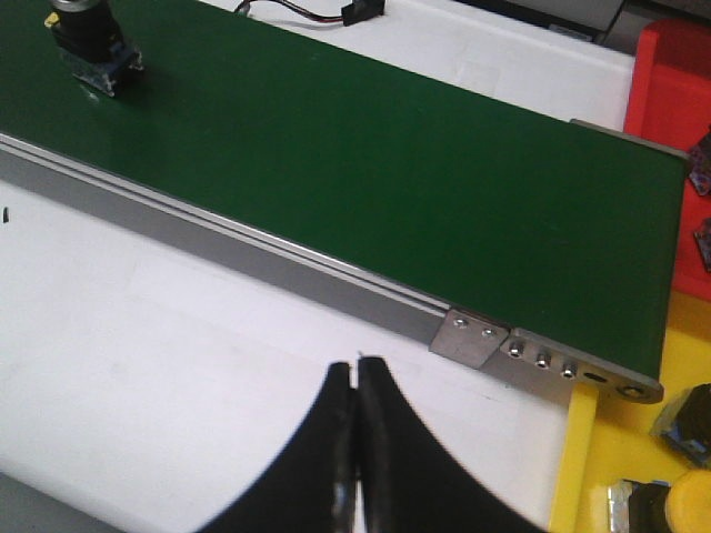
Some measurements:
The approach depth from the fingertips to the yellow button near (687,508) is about 91 mm.
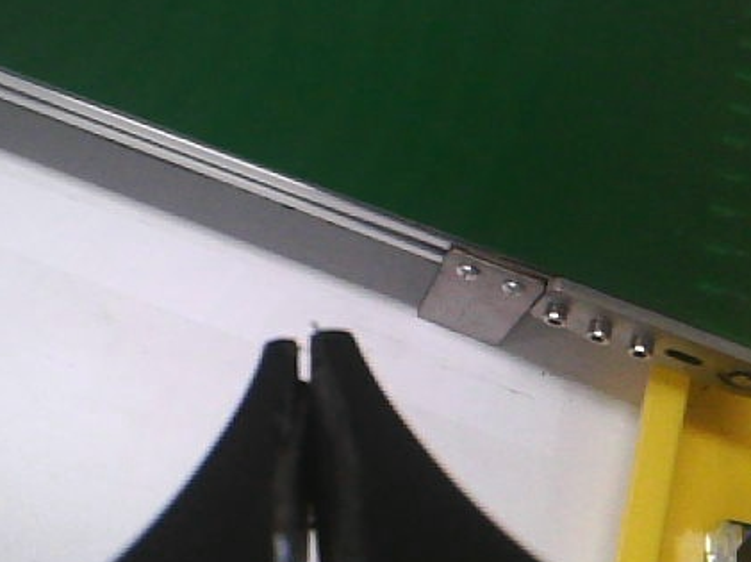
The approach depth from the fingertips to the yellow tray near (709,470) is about 171 mm.
